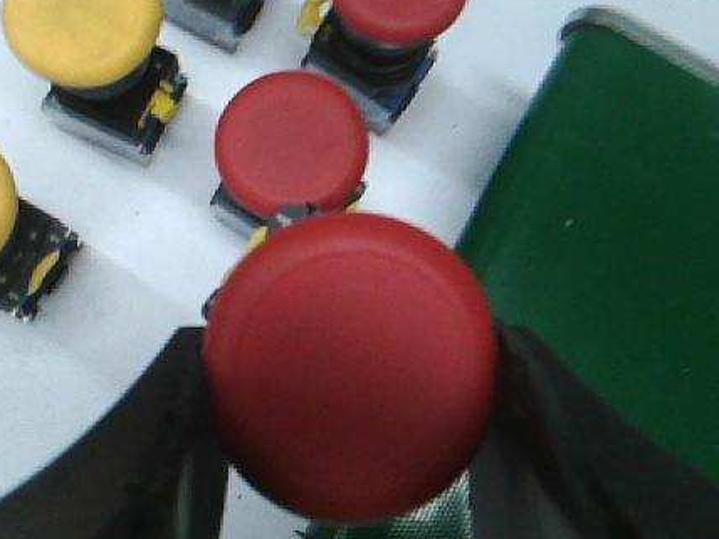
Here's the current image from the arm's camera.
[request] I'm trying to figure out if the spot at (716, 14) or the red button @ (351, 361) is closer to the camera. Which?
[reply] the red button @ (351, 361)
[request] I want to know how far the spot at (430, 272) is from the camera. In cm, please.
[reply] 11.0 cm
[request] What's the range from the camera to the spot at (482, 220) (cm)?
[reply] 21.4 cm
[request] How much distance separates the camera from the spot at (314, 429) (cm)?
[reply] 10.8 cm
